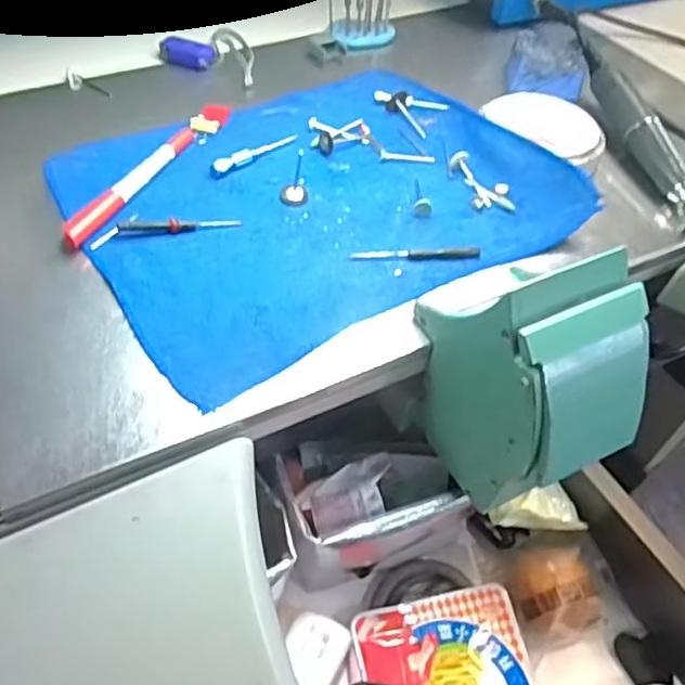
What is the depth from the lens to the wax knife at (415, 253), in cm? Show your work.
Edge pixels: (349, 257), (480, 253)
Physical span across the view ≈ 8.2 cm
Span in pixels = √((480 − 349)² + (257 − 253)²) = 131 px
Focal length ≈ 660 px
Depth = focal length × physical span ÷ span in pixels = 660 × 8.2 ÷ 131 = 41.3 cm
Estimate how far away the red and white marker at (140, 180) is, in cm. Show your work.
Edge pixels: (62, 243), (224, 106)
Physical span across the view ≈ 14.7 cm
Span in pixels = √((224 − 62)² + (243 − 106)²) = 212 px
Depth = focal length × physical span ÷ span in pixels = 660 × 14.7 ÷ 212 = 45.8 cm
